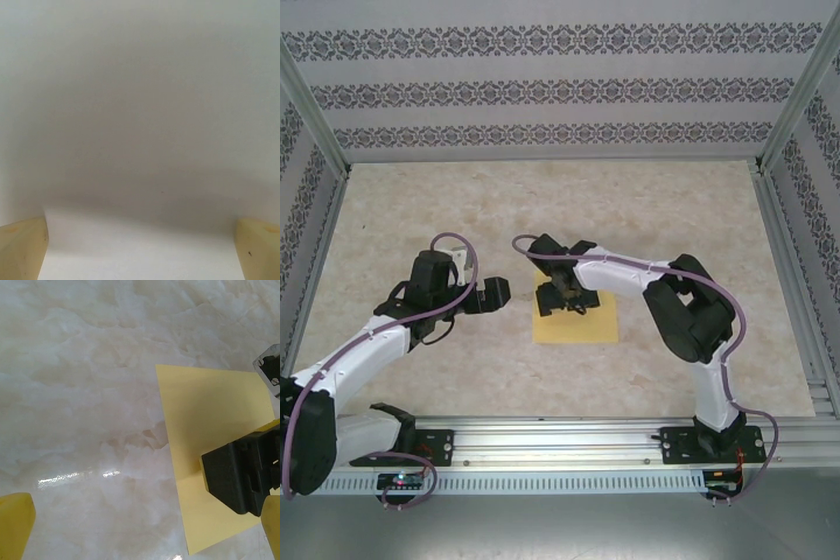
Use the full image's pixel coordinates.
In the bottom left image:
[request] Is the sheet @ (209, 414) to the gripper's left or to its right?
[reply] right
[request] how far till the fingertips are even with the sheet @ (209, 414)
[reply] 6.7 inches
